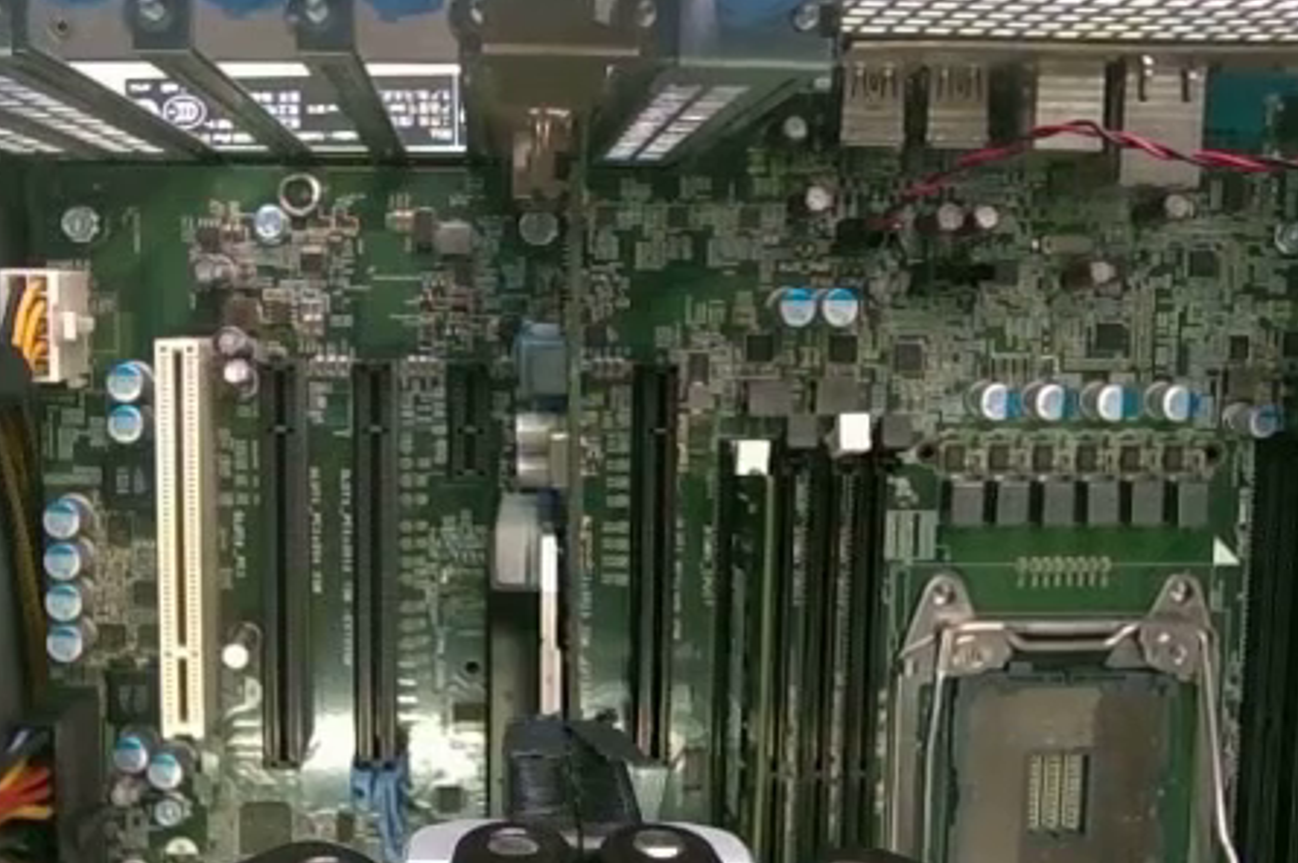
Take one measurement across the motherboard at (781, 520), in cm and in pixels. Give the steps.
Real span: about 27.4 cm
Edge pixels: (49, 482), (1252, 546)
Apparent span = sqrt((1252 - 49)^2 + (546 - 482)^2) = 1205 px
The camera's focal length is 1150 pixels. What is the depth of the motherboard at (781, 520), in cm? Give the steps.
Distance from the camera = focal length * real span / apparent span = 1150 * 27.4 / 1205 = 26.1 cm
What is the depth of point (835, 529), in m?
0.257
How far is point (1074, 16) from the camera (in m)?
0.199
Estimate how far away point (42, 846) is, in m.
0.236
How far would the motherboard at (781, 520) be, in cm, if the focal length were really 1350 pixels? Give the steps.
Distance from the camera = focal length * real span / apparent span = 1350 * 27.4 / 1205 = 30.7 cm
